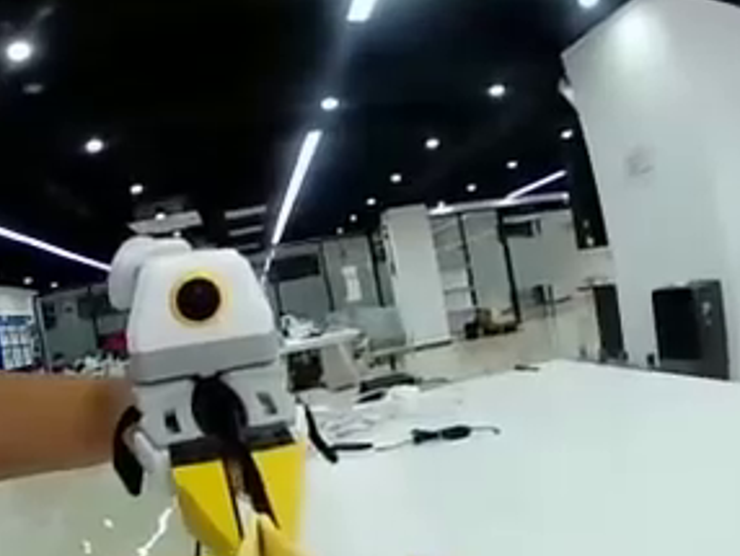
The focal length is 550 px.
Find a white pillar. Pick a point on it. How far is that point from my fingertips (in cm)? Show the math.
Where the fingertips would meet: at (357, 550), depth ≈ 12.8 cm
White pillar: at (410, 244), depth ≈ 522.2 cm
Forward = object depth - fingertip depth = 522.2 - 12.8 = 509.4 cm
Right of the fingertips ≈ 94.1 cm
Down from the fingertips ≈ -87.4 cm
Distance = sqrt(forward^2 + right^2 + down^2) = sqrt(509.4^2 + 94.1^2 + (-87.4)^2) = 525.3 cm
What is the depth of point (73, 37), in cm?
249.0
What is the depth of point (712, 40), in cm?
218.6
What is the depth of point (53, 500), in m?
3.899
